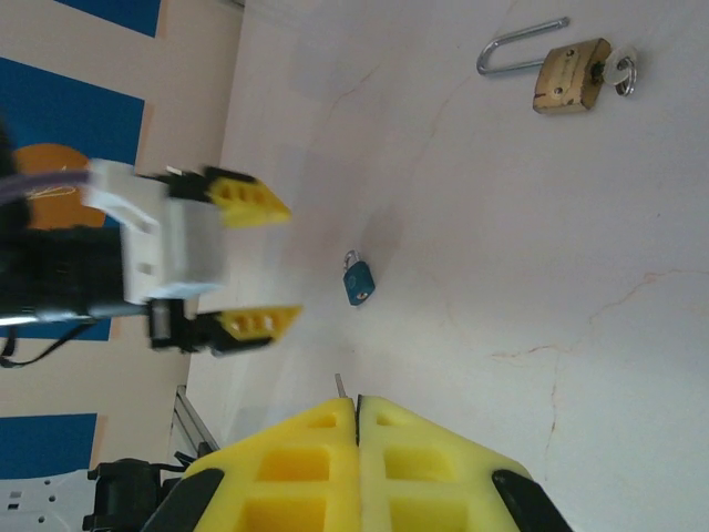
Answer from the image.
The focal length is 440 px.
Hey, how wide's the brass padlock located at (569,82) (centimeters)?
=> approx. 2.7 cm
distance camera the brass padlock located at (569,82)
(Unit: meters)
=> approx. 0.193 m
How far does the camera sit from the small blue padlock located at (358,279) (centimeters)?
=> approx. 32.3 cm
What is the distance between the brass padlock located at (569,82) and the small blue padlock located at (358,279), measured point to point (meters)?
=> approx. 0.185 m
